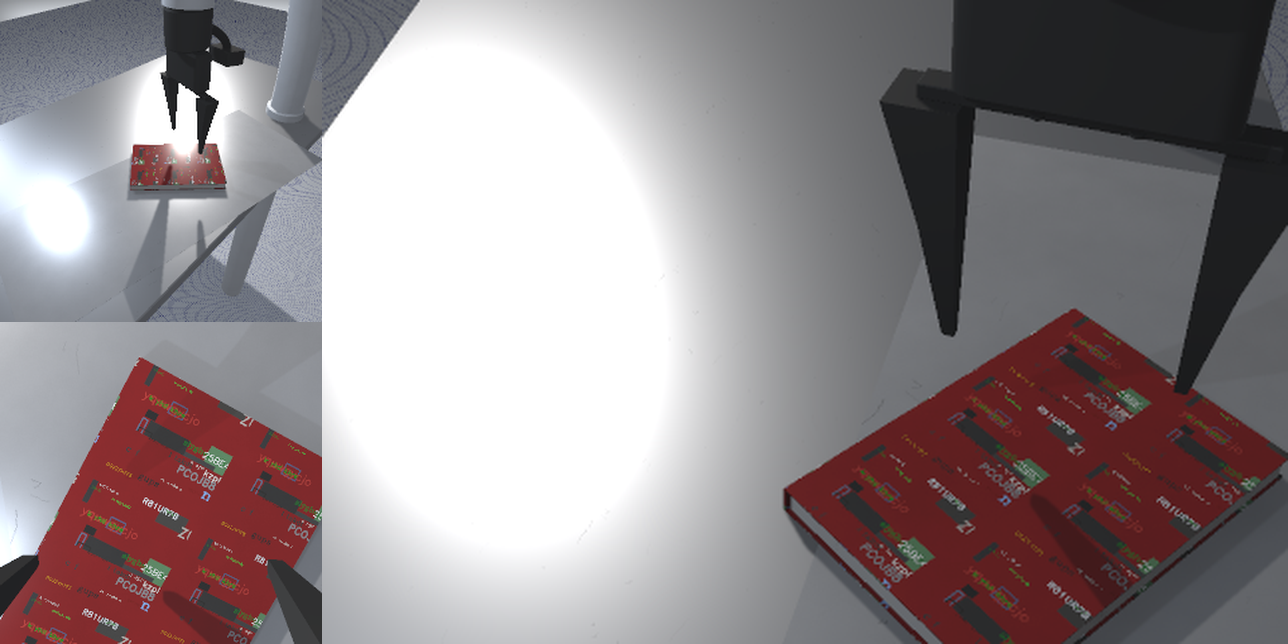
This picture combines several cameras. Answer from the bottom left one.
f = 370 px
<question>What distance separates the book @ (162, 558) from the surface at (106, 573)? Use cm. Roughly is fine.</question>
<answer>Estimated: 3 centimeters.</answer>
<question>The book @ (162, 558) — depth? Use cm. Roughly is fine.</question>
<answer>About 20 centimeters from the camera.</answer>
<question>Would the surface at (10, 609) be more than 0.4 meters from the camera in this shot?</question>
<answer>no</answer>
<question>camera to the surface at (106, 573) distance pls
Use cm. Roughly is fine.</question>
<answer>Approximately 20 centimeters.</answer>
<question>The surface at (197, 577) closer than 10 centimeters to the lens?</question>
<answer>no</answer>
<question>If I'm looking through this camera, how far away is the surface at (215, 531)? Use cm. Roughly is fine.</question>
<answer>It's about 20 centimeters away.</answer>
